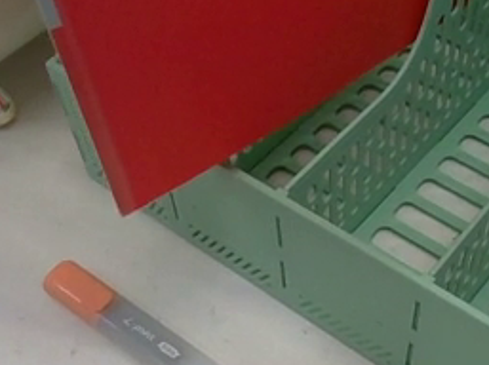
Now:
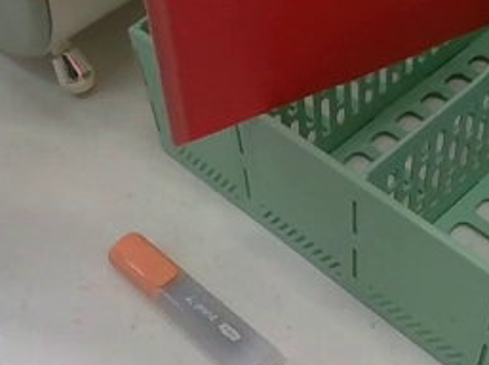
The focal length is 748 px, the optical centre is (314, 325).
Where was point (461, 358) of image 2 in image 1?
[390, 356]
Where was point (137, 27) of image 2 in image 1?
[54, 61]
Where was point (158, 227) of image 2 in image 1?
[91, 252]
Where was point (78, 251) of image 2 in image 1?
[13, 283]
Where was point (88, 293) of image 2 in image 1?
[26, 323]
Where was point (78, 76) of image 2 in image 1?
out of view
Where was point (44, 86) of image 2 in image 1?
out of view
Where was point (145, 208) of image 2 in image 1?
[76, 235]
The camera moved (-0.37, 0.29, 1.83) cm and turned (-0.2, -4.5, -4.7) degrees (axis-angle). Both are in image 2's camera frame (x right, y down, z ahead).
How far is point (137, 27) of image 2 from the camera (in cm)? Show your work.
Same point in image 1: (54, 61)
Lens distortion: small
Without the rotation = (54, 61) rotated by (0.2, 4.5, 4.7) degrees = (140, 46)
Shift in y = 46 - 27 = 19 px
Pixels from centre = 46 - 325 = -279 px
Depth = (focal length * move down - pixels from centre * move ahead) / shift = (748 * 0.29 - (-279) * 1.83) / 19 = (216.92 - (-510.57)) / 19 = 727.49 / 19 = 38.3 cm
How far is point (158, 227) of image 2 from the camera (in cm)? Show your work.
Same point in image 1: (91, 252)
Lens distortion: small
Without the rotation = (91, 252) rotated by (0.2, 4.5, 4.7) degrees = (160, 236)
Shift in y = 236 - 227 = 9 px, too small to triangulate
Depth ≈ 43.1 cm
